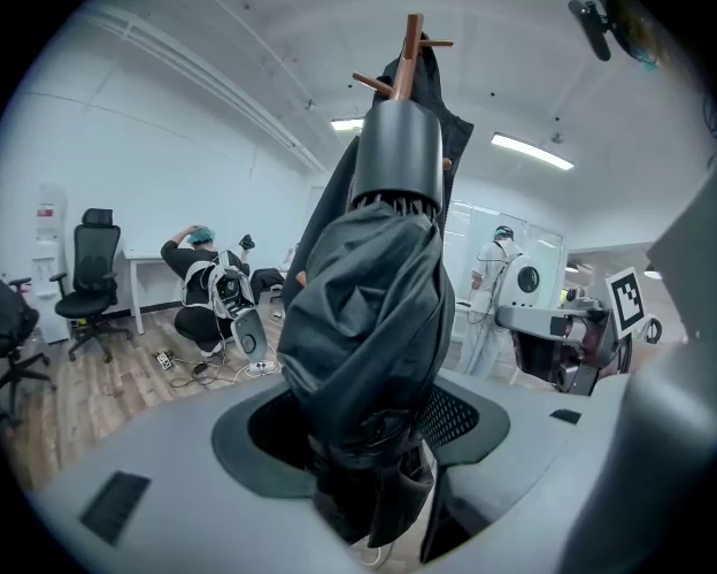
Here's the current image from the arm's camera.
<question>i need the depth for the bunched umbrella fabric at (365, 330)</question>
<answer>Roughly 0.07m</answer>
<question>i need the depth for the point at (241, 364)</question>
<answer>Roughly 1.24m</answer>
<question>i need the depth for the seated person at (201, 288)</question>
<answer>Roughly 1.03m</answer>
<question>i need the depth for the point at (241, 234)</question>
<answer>Roughly 2.49m</answer>
